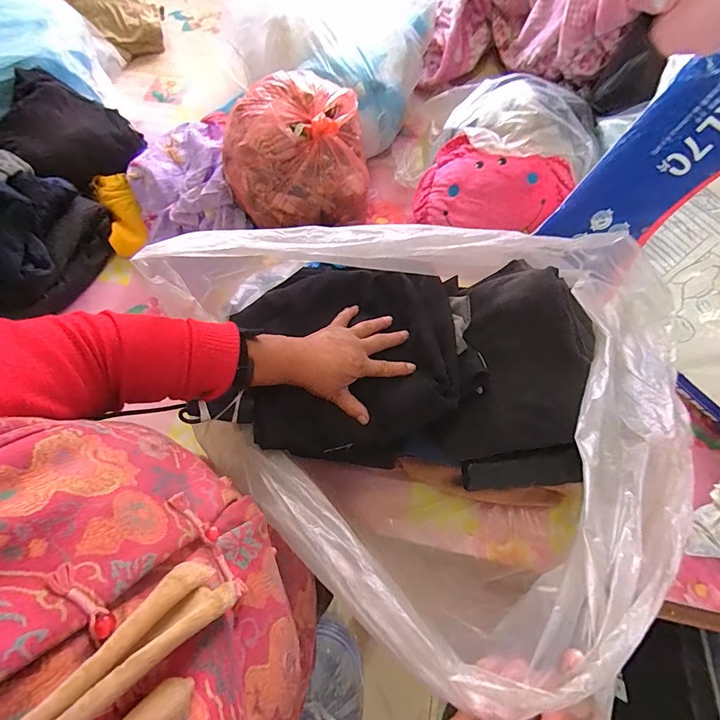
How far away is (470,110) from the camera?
83.5cm

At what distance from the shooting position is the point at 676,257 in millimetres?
614

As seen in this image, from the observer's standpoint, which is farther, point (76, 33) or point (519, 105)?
point (76, 33)

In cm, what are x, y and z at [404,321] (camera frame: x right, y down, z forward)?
(6.3, -5.4, 55.5)

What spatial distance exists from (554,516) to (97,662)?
61.6cm

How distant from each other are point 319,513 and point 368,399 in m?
0.178

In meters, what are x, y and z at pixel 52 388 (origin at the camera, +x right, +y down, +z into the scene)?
(-0.223, 0.021, 0.289)

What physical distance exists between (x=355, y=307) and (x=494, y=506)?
382mm

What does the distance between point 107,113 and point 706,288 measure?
123.2 cm

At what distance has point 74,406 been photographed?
1.010ft

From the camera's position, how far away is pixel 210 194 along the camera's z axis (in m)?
0.790

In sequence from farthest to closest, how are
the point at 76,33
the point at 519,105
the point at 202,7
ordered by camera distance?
the point at 202,7 > the point at 76,33 > the point at 519,105

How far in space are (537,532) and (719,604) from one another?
263mm

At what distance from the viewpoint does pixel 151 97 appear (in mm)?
1123

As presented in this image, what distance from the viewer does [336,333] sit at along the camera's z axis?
50.0 centimetres

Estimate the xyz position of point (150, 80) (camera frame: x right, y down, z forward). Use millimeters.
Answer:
(-600, -798, 1139)

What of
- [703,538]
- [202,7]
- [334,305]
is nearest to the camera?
[334,305]

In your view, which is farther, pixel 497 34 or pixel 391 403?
pixel 497 34

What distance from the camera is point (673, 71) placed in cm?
58.8

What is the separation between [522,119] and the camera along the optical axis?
30.80 inches

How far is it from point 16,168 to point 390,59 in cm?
80.8

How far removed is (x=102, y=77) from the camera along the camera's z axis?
106.7cm

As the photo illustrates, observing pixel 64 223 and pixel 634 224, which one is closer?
pixel 634 224
